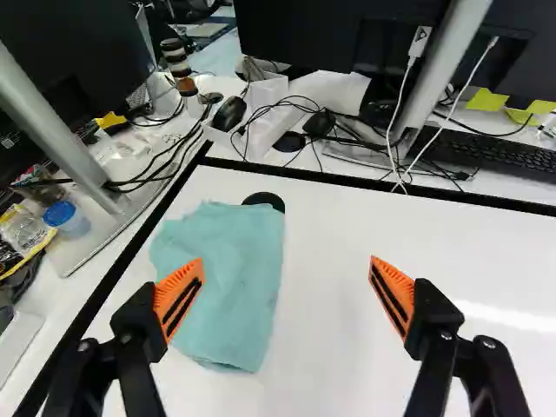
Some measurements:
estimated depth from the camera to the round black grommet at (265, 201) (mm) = 405
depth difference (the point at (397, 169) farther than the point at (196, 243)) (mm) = 107
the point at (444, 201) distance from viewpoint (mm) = 413
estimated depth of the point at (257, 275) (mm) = 308
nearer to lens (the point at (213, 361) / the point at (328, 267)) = point at (213, 361)
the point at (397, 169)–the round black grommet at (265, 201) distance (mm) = 289
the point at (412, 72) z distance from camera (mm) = 411
